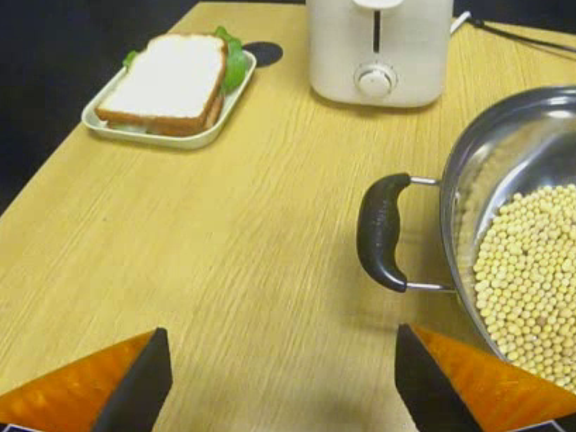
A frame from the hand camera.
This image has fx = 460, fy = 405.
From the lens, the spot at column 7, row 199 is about 60 cm away.
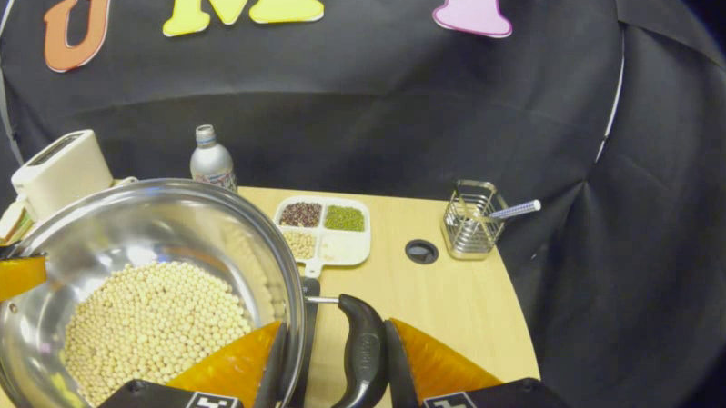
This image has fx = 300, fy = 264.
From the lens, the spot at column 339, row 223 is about 48 cm away.
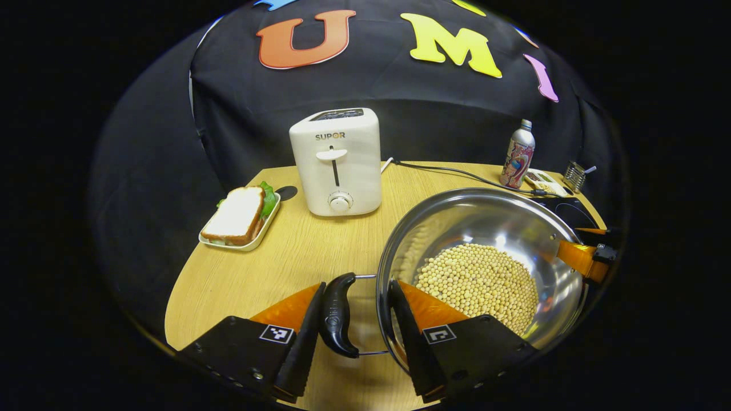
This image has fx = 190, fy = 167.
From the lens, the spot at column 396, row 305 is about 11 cm away.
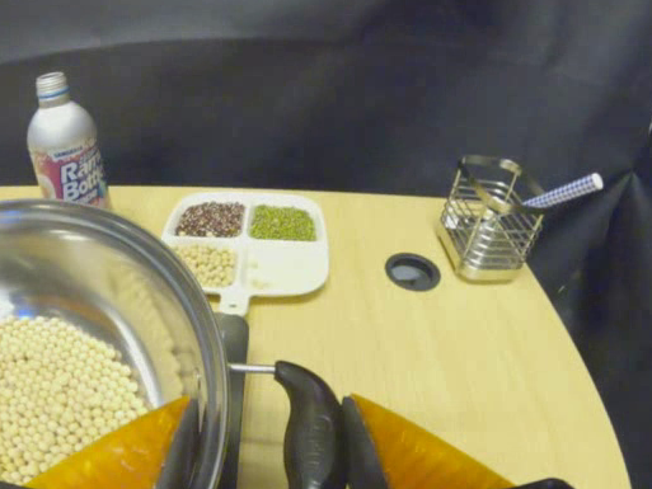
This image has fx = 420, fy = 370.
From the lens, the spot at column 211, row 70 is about 50 cm away.
